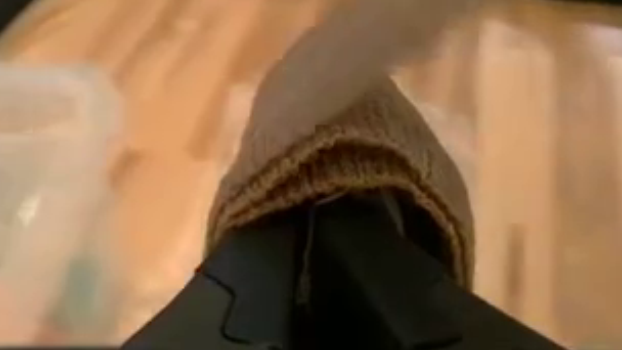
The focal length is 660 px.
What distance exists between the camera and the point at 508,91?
54.9 cm

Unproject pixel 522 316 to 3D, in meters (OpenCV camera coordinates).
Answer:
(0.121, 0.081, 0.415)

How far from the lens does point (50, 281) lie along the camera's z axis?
0.851 ft

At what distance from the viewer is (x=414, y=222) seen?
0.341ft

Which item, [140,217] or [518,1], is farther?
[518,1]

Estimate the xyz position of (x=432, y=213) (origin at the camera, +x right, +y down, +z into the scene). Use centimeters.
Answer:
(1.8, 0.5, 10.2)

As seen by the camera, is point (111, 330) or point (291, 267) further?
point (111, 330)

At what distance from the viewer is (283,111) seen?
0.11 metres

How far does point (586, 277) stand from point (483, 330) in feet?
1.31

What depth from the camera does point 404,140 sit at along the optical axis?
10.3 cm

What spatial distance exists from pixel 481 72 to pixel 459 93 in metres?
0.03

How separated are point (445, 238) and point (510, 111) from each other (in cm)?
45.5

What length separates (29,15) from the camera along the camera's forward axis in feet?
2.10

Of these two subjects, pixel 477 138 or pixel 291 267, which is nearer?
pixel 291 267

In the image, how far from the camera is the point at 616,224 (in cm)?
46.0

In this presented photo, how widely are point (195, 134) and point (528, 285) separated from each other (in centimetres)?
25.9

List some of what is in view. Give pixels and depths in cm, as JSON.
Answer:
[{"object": "bandage", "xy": [350, 150], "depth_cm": 9.9}]

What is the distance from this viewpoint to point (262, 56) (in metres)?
0.59
